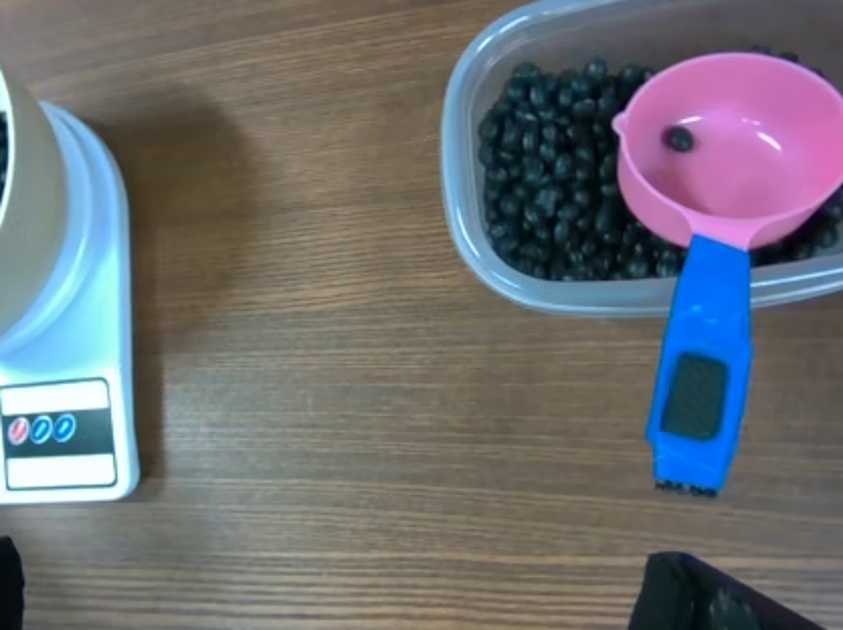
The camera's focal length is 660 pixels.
Check whether the width of the pink scoop is under 0.1 m.
1) No
2) Yes
2
Which is the more faraway one, the pink scoop or the scale?
1) the scale
2) the pink scoop
1
